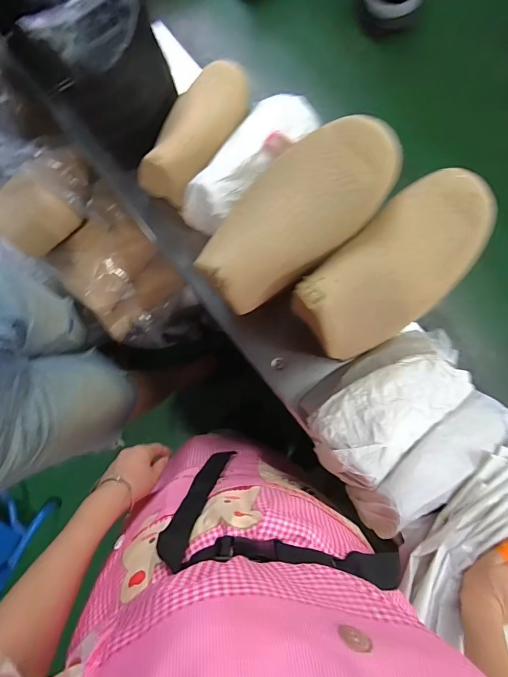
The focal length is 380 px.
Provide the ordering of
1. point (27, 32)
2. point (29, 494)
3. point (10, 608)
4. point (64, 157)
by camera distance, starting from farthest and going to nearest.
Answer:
point (29, 494)
point (64, 157)
point (27, 32)
point (10, 608)

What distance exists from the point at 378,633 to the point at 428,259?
0.315m

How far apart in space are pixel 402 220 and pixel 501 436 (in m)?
0.330

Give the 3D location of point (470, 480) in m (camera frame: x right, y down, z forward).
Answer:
(0.283, 0.186, 0.499)

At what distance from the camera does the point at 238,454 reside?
60.4 centimetres

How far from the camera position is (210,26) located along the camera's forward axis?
0.742 meters

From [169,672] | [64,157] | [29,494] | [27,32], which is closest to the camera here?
[169,672]

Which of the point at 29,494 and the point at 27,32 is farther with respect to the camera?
the point at 29,494

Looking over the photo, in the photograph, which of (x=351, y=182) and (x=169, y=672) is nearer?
(x=169, y=672)

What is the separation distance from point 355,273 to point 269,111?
1.063ft

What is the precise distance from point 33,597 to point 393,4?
0.954m

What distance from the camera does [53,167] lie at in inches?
27.23

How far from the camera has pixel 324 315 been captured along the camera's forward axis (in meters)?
0.362

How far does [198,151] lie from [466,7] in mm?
900

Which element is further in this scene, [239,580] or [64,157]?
[64,157]

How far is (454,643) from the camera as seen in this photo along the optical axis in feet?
1.591

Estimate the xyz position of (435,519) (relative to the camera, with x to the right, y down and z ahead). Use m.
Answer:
(0.246, 0.245, 0.517)

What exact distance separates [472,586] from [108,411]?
0.614m

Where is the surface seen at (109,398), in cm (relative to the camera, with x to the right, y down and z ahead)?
(-26.3, 10.9, 69.6)

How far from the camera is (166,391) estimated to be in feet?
3.847

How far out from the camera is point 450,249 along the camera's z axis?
38.3 centimetres

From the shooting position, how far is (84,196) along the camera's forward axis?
73.1 cm

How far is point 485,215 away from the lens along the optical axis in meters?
0.368
